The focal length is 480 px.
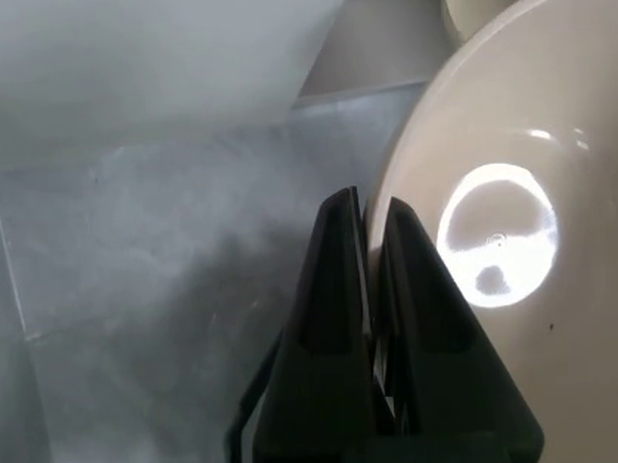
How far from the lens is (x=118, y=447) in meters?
0.722

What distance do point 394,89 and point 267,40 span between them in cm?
43.0

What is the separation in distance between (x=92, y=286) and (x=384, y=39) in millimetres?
587

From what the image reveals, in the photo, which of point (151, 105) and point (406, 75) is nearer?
point (151, 105)

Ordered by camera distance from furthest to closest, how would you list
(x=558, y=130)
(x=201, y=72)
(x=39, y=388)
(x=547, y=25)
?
(x=39, y=388)
(x=201, y=72)
(x=558, y=130)
(x=547, y=25)

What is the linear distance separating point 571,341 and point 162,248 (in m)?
0.678

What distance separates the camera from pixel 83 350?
2.372 ft

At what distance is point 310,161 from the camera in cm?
84.0

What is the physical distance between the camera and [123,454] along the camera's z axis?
0.722 meters

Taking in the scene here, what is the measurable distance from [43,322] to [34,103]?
0.374 m

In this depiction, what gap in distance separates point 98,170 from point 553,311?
0.721 m

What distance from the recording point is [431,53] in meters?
0.771

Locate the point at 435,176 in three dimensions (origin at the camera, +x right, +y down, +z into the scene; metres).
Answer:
(0.042, -0.018, 0.158)

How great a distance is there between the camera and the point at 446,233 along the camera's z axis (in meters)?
0.171

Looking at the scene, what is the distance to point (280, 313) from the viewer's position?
2.612 ft

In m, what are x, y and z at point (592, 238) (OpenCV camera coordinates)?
(0.104, 0.002, 0.171)

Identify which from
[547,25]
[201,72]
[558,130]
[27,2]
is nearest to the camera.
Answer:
[547,25]

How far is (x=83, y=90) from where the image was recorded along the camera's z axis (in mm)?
468

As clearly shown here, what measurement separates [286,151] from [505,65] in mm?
706

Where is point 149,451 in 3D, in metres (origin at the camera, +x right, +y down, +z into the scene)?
(-0.239, 0.333, 0.731)

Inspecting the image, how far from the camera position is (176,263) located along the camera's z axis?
767 mm

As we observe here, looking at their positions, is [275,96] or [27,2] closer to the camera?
[27,2]

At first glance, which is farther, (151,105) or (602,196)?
(151,105)
